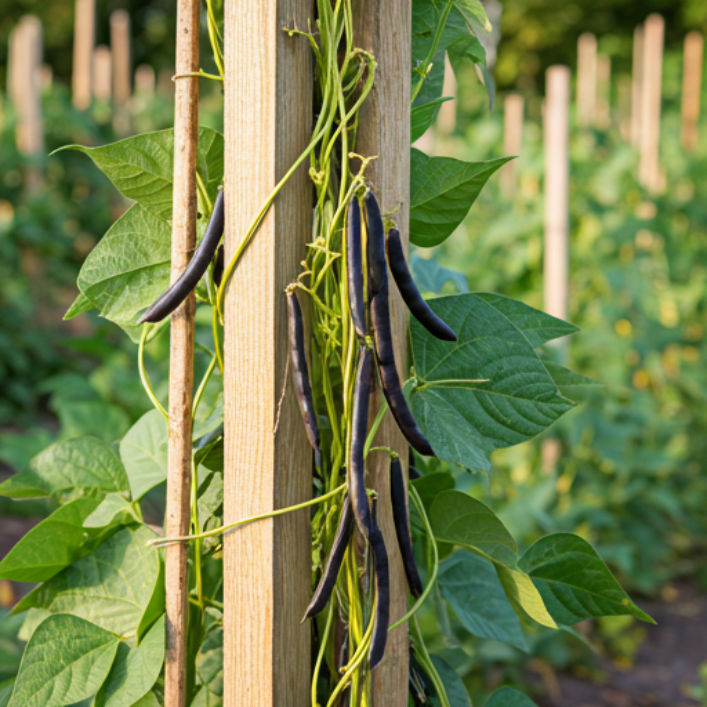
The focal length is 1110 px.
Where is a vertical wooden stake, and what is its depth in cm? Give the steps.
Pixel: (652, 104)
Opposite edges: (649, 189), (653, 14)
Span in pixels = sqrt((653 - 649)^2 + (189 - 14)^2) = 175 px
Physical span ≈ 50.1 cm
Depth = focal length * physical span / span in pixels = 1110 * 50.1 / 175 = 317.8 cm
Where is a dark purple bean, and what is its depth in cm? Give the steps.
Pixel: (387, 333)
Opposite edges: (365, 198), (423, 454)
Span in pixels = sqrt((423 - 365)^2 + (454 - 198)^2) = 262 px
Physical span ≈ 14.2 cm
Depth = focal length * physical span / span in pixels = 1110 * 14.2 / 262 = 60.2 cm
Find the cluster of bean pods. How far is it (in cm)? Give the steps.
Pixel: (362, 385)
Opposite edges: (370, 191), (370, 667)
Span in pixels = 667 - 191 = 476 px
Physical span ≈ 25.6 cm
Depth = focal length * physical span / span in pixels = 1110 * 25.6 / 476 = 59.7 cm
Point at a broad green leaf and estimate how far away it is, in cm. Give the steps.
Pixel: (479, 384)
Opposite edges: (446, 297), (503, 446)
Span in pixels = sqrt((503 - 446)^2 + (446 - 297)^2) = 160 px
Physical span ≈ 9.3 cm
Depth = focal length * physical span / span in pixels = 1110 * 9.3 / 160 = 64.5 cm
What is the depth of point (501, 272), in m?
2.310
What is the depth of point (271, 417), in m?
0.600
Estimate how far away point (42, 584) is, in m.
0.686
